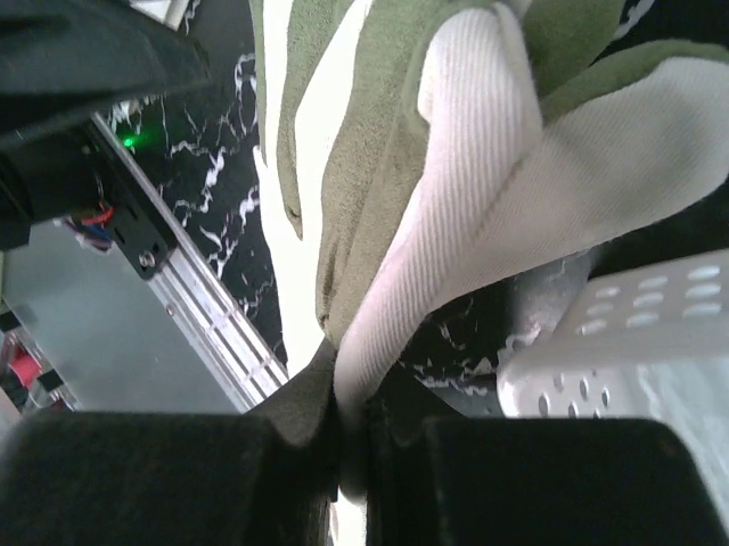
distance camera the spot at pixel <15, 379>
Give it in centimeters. 81.8
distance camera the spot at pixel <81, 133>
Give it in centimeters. 34.4
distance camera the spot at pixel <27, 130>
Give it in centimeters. 13.0
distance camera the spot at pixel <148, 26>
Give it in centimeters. 11.9
